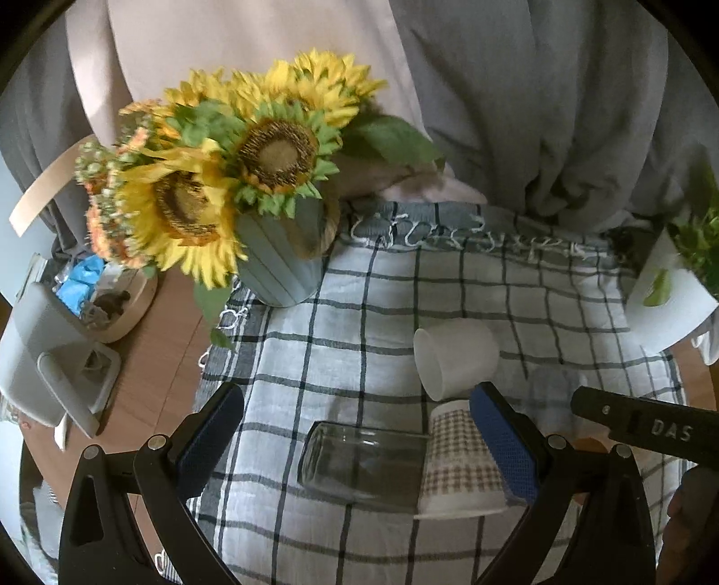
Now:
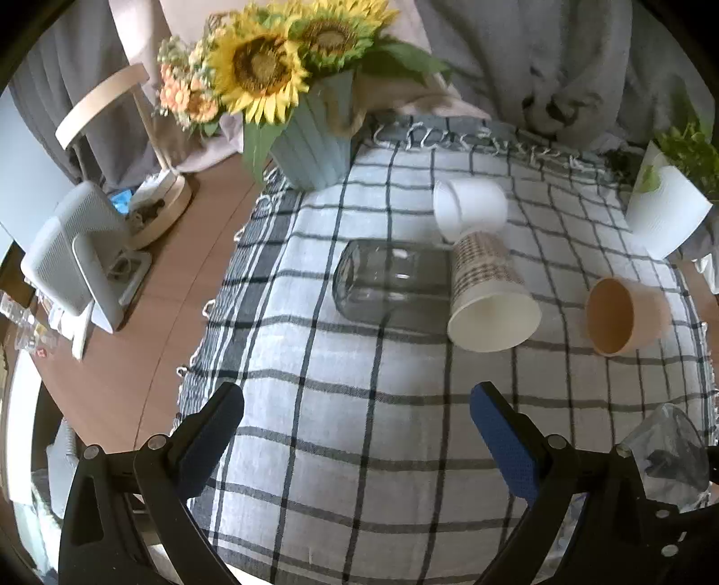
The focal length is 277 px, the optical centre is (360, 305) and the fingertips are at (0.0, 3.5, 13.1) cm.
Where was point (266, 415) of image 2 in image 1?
[247, 556]
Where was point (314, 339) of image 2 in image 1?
[285, 502]
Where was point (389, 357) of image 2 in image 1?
[357, 524]
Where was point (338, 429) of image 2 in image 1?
[315, 576]
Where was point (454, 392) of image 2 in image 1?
[418, 552]
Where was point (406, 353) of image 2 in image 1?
[373, 521]
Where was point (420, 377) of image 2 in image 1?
[387, 541]
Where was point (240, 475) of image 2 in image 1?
out of view
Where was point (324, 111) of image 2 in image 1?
[284, 232]
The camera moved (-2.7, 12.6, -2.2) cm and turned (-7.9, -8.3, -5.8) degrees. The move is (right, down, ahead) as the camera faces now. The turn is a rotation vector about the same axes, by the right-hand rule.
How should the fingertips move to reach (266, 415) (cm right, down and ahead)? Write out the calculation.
In image 1: (247, 556)
Lens distortion: too large to triangulate
Depth ≈ 20.3 cm
Right of the camera ≈ -7.6 cm
Down from the camera ≈ 8.9 cm
Offset = (right, down, depth) - fingertips = (-7.6, 8.9, 20.3) - (0.0, 3.5, 13.1) = (-7.6, 5.4, 7.2) cm
If I closed now, would that point be between the fingertips? no
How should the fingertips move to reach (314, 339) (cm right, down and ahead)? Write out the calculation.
In image 1: (285, 502)
Lens distortion: too large to triangulate
Depth ≈ 23.4 cm
Right of the camera = (x - centre x) · depth / focal length = (314 - 360) · 23.4 / 277 = -3.9 cm
Down from the camera = (y - centre y) · depth / focal length = (339 - 305) · 23.4 / 277 = 2.9 cm
Offset = (right, down, depth) - fingertips = (-3.9, 2.9, 23.4) - (0.0, 3.5, 13.1) = (-3.9, -0.6, 10.3) cm
If I closed now, would that point be between the fingertips? no
